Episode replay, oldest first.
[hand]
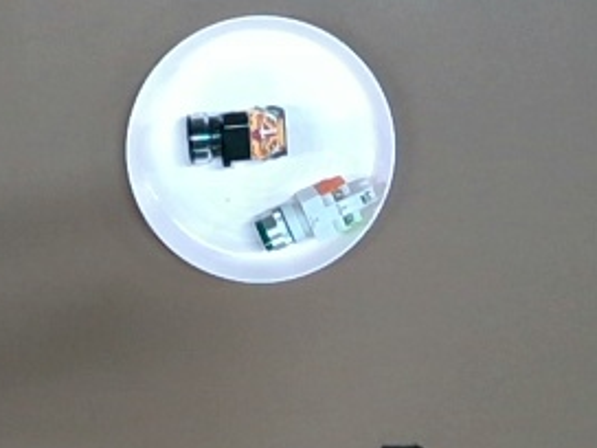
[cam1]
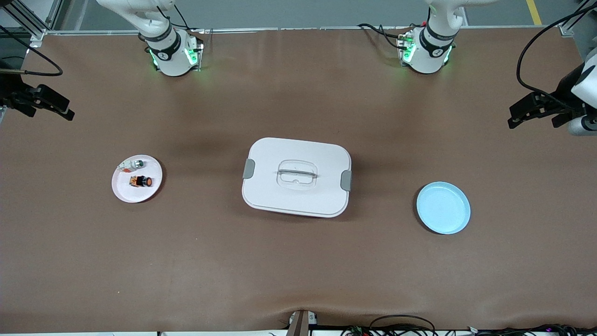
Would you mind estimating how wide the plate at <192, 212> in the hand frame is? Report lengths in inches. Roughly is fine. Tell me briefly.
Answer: Close to 7 inches.
